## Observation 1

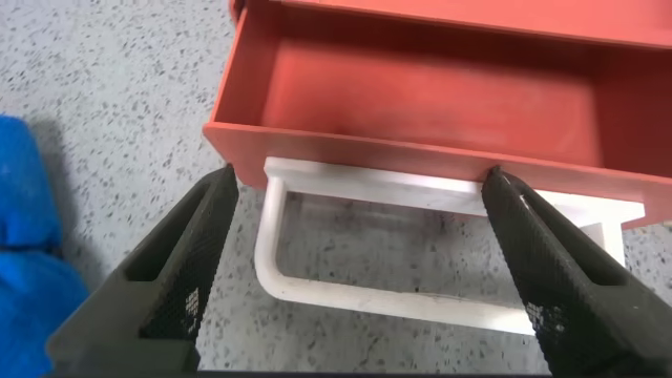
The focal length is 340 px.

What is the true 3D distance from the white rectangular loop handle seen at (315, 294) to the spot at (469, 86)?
About 5.9 inches.

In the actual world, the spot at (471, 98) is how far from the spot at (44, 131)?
Somewhere around 10.0 inches.

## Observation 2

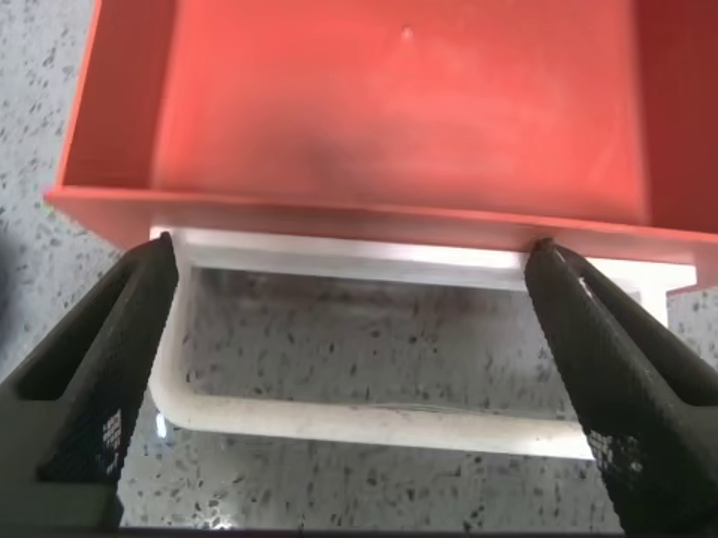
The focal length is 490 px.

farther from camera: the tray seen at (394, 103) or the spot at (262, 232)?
the tray seen at (394, 103)

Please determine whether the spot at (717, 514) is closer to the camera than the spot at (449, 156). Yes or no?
yes

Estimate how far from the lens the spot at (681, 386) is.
Roughly 3.4 inches from the viewpoint.

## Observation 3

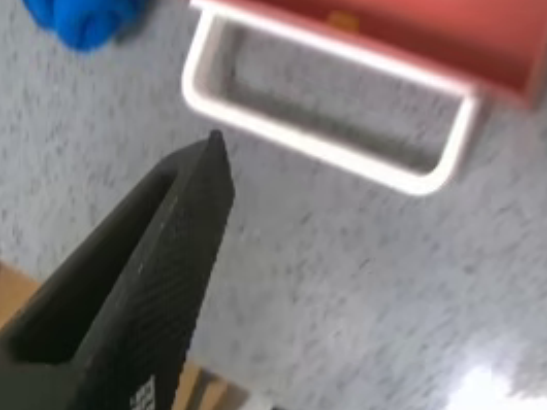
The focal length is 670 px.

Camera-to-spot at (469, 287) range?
12.8 inches.

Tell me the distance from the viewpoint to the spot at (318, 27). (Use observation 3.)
It's about 11.5 inches away.

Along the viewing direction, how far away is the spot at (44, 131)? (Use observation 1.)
Around 7.9 inches.

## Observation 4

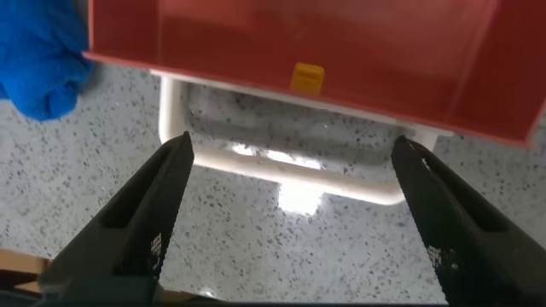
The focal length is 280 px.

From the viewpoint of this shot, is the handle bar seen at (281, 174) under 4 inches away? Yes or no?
no

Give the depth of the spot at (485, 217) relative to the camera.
That's 3.2 inches.

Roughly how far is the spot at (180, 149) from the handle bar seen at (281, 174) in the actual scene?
Looks like 2.5 inches.

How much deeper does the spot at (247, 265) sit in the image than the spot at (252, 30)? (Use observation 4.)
The gap is 2.2 inches.

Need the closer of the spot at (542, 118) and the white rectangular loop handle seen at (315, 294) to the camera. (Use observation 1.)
The white rectangular loop handle seen at (315, 294) is in front.

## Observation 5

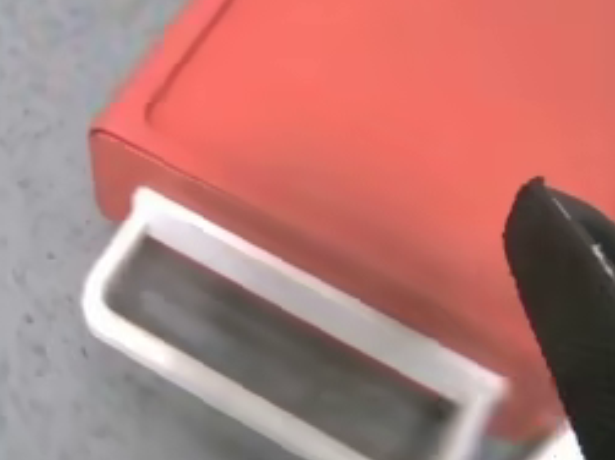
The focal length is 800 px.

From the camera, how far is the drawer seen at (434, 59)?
Around 12.9 inches.

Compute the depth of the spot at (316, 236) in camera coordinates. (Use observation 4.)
That's 8.2 inches.

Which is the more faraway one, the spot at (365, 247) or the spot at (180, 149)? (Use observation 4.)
That would be the spot at (365, 247).

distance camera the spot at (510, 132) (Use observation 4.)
About 4.9 inches from the camera.

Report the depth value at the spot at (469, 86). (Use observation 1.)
It's 7.9 inches away.

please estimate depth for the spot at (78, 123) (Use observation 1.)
Looks like 8.0 inches.

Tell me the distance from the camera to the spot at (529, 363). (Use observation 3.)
I'd say 12.2 inches.

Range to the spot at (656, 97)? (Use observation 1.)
Around 6.2 inches.

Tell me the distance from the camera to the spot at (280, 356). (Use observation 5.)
Approximately 13.3 inches.

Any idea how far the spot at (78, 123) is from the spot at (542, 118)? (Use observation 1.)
Approximately 10.8 inches.

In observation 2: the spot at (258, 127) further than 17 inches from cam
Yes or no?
no

